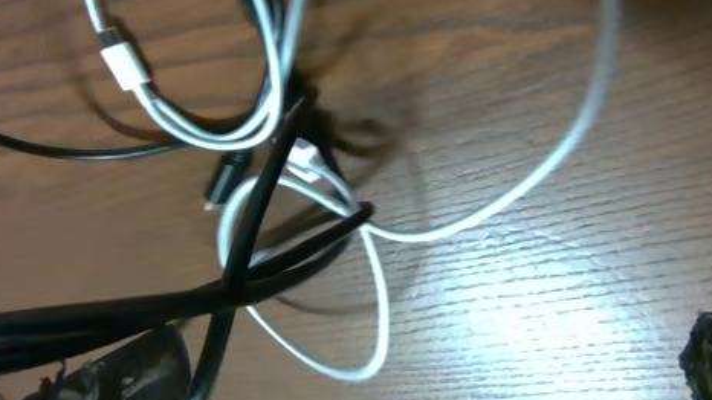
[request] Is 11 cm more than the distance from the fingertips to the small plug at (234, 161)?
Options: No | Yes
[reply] No
